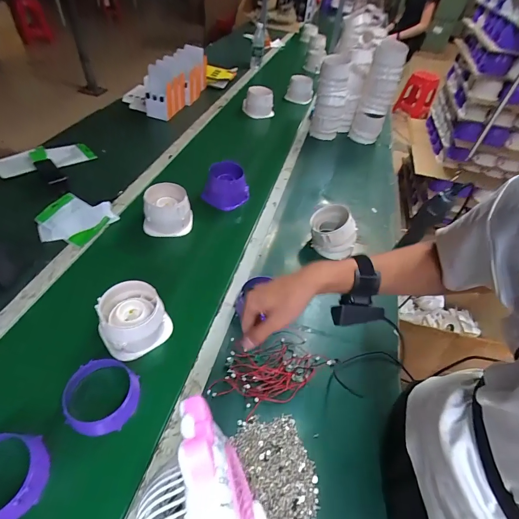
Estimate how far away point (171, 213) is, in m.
0.872
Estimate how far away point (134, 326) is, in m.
0.620
